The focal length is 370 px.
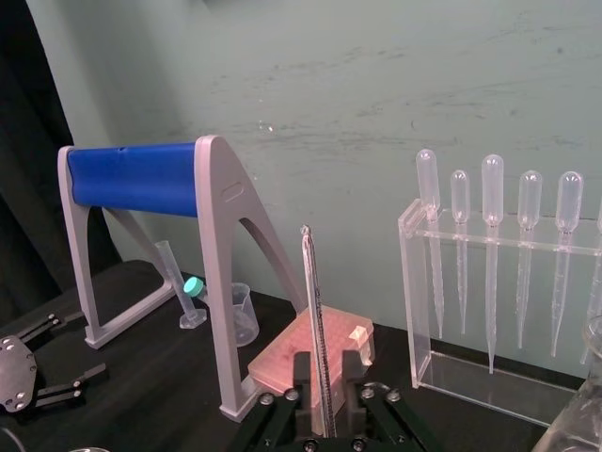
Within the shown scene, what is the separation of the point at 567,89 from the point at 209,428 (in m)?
0.576

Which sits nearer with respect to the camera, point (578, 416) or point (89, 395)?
point (578, 416)

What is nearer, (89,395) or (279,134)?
(89,395)

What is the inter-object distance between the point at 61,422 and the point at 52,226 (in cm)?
51.3

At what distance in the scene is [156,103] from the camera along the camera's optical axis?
94.2cm

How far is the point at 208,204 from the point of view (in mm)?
326

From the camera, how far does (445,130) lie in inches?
22.20

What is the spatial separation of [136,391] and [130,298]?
0.239 metres

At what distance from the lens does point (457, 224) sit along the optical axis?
0.961 feet

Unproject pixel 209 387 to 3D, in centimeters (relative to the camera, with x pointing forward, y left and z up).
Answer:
(43.3, 11.2, -18.3)

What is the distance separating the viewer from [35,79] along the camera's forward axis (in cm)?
95.3

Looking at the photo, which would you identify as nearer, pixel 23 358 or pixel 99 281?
pixel 23 358

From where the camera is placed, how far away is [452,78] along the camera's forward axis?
0.525m

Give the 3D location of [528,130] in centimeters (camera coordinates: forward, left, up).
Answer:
(50.0, -30.4, 13.8)

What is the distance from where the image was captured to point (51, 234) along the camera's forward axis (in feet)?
2.633

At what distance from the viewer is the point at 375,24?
1.812ft

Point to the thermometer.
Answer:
(315, 312)

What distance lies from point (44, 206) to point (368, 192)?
68.2cm
